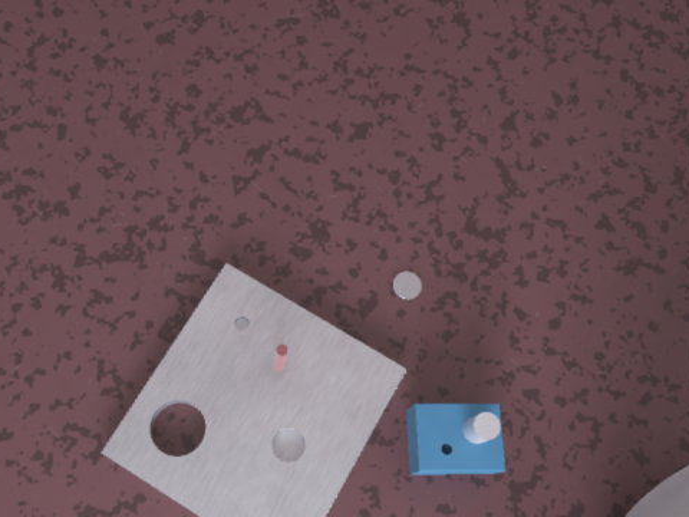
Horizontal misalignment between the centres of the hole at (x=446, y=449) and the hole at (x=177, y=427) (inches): 7.7 inches
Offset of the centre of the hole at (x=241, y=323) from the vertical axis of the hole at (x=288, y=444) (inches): 3.9 inches
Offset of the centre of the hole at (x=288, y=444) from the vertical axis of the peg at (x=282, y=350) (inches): 2.3 inches
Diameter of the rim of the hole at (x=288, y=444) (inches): 1.0 inches
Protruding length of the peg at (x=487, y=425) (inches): 1.1 inches
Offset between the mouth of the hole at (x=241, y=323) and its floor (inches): 0.3 inches
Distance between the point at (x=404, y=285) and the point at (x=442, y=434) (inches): 5.0 inches
